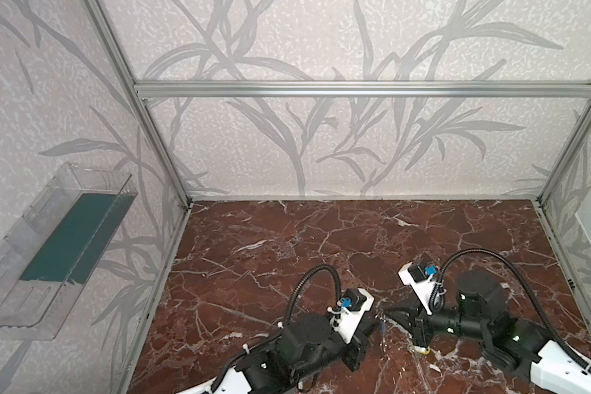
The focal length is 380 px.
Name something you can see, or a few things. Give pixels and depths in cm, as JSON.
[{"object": "green felt pad", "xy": [82, 236], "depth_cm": 65.4}]
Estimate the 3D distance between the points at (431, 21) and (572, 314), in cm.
80.7
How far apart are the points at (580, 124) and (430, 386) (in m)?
0.815
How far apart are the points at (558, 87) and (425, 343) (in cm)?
75.8
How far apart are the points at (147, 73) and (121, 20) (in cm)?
12.4
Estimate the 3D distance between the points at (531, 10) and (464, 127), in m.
0.320
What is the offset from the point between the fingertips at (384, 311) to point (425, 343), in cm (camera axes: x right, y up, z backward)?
6.3, -4.0, 8.3
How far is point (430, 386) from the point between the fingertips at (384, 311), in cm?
26.0
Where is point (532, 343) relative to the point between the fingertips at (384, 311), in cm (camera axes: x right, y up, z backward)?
20.2, -1.0, 18.2
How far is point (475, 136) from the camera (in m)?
1.114
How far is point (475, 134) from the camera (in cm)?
110.1
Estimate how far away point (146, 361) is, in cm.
89.6
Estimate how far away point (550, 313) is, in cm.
98.5
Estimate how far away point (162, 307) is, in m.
0.988
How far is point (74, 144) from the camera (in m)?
0.786
